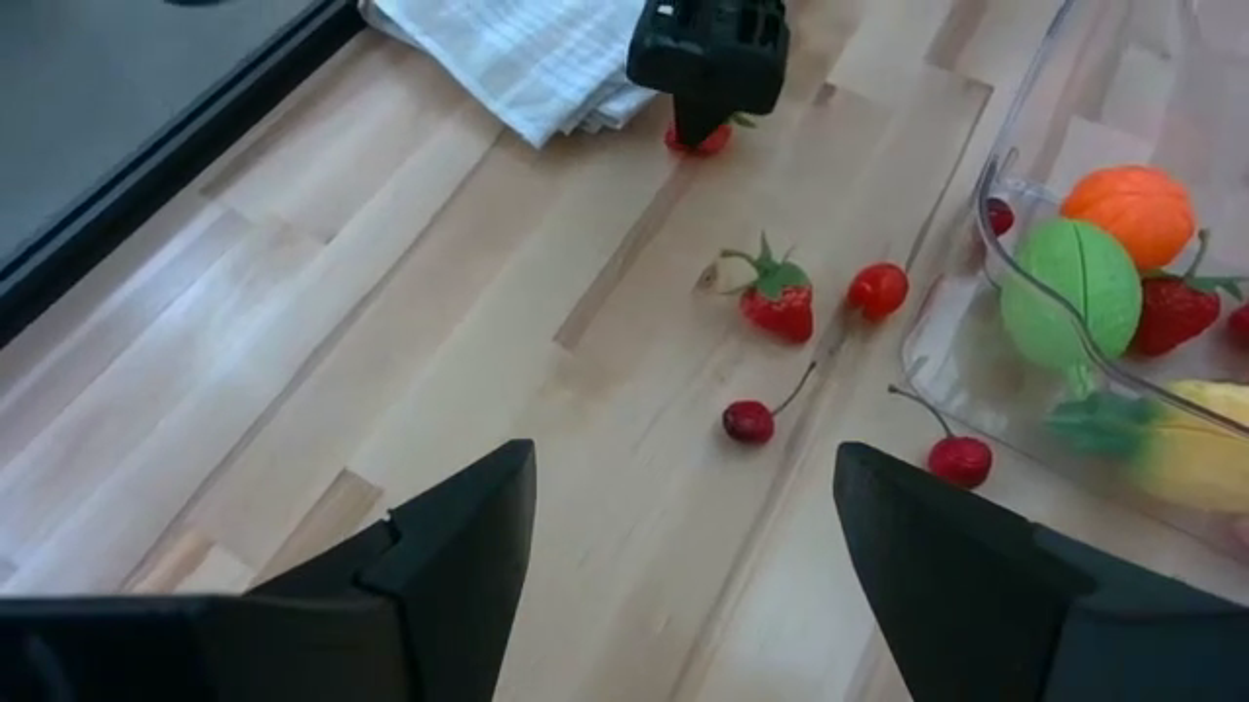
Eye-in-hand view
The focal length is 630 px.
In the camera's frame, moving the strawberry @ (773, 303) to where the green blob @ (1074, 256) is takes 117 millimeters to the right, 17 millimeters up and 22 millimeters back.
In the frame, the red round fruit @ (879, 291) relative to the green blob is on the left.
